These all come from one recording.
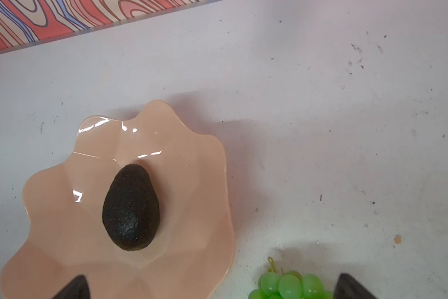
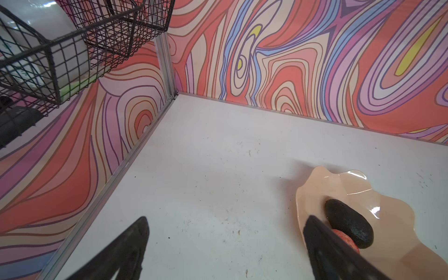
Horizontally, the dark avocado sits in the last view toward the right.
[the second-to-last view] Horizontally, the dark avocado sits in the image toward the left.
